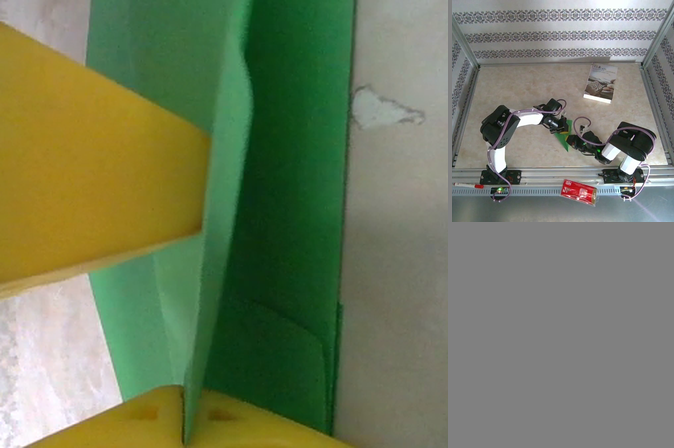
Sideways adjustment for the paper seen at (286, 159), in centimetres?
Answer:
1.7 cm right.
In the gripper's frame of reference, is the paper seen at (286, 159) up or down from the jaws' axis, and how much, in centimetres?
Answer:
4.4 cm up.
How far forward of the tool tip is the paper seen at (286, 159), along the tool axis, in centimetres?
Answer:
1.3 cm.
